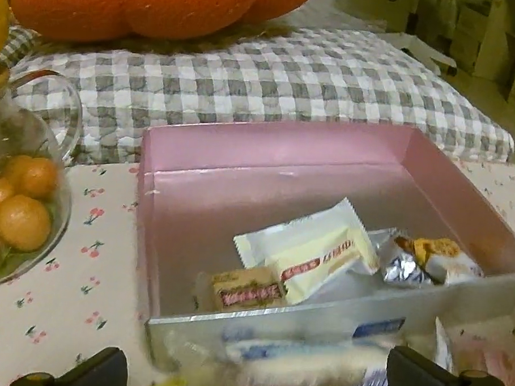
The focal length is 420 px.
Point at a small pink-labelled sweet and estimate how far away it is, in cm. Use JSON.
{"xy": [249, 293], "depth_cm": 23.2}
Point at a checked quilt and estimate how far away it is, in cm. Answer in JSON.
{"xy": [289, 83], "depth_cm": 38.2}
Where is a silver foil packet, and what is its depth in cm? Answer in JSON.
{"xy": [407, 264], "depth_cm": 26.6}
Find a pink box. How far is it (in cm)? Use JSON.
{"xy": [276, 146], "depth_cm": 36.0}
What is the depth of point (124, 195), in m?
0.32
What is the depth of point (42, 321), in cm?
23.2
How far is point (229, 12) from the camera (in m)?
0.35
